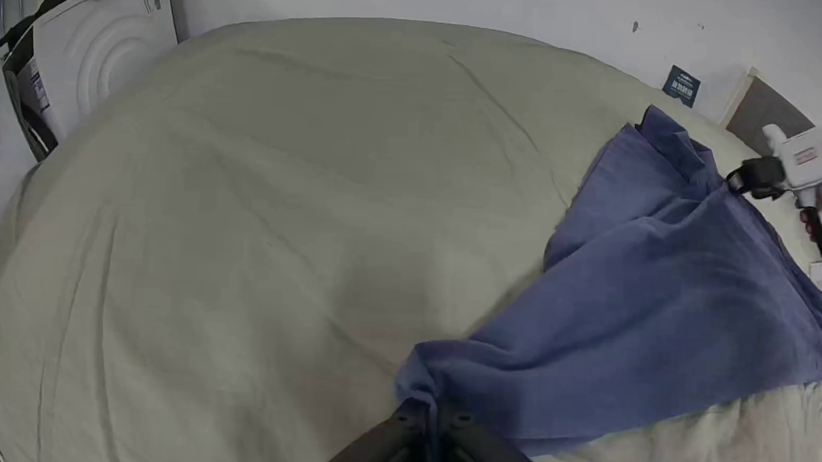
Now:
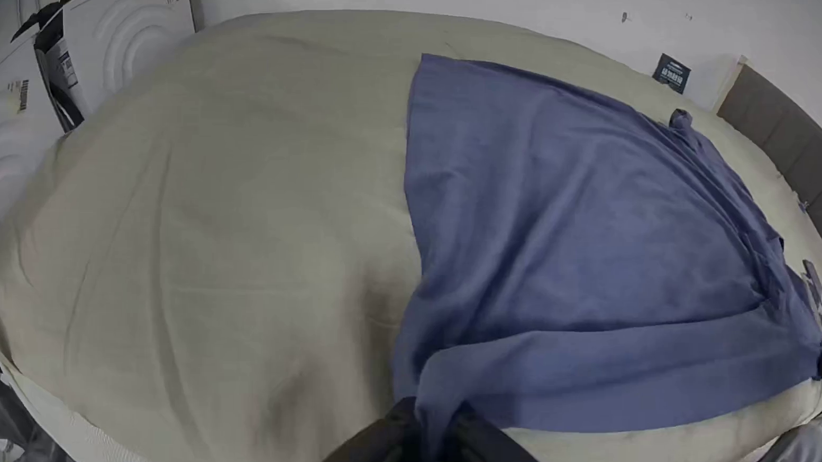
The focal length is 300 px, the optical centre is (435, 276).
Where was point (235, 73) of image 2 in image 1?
[197, 102]
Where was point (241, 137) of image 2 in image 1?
[186, 209]
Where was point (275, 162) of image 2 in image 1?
[225, 261]
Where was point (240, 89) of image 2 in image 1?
[197, 125]
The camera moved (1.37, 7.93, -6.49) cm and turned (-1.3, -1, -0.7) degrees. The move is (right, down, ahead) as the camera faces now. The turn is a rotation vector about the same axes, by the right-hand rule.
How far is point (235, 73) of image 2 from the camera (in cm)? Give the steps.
In image 1: (197, 102)
Lens distortion: too large to triangulate
Estimated depth ≈ 31.4 cm
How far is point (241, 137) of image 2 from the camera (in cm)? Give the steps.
In image 1: (186, 209)
Lens distortion: too large to triangulate
Estimated depth ≈ 22.7 cm
